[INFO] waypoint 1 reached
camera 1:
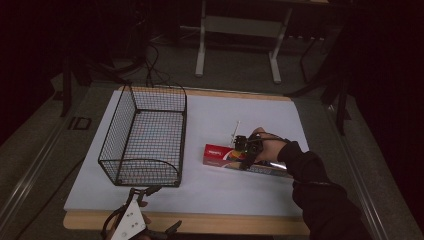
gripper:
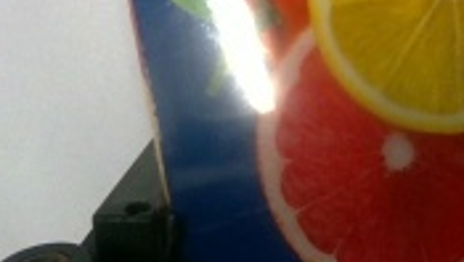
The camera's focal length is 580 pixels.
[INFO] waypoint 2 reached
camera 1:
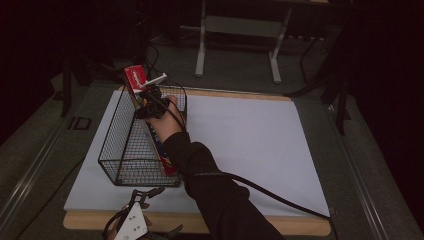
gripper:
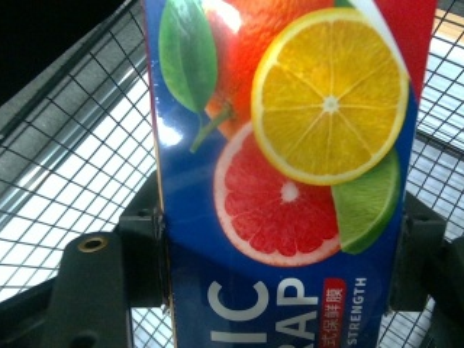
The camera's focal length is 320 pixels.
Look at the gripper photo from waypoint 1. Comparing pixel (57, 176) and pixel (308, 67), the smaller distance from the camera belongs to pixel (308, 67).
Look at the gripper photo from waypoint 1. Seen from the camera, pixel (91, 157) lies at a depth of 12.7 cm.
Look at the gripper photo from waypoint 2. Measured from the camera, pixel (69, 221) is 27.8 cm away.
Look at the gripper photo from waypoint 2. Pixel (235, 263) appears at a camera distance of 6.3 cm.
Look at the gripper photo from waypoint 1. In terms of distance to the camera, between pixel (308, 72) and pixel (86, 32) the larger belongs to pixel (86, 32).
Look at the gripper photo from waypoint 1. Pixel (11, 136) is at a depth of 12.8 cm.
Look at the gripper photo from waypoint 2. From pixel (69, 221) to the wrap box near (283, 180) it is 27.1 cm.
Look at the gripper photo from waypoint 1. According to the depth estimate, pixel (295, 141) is 5.6 cm from the camera.
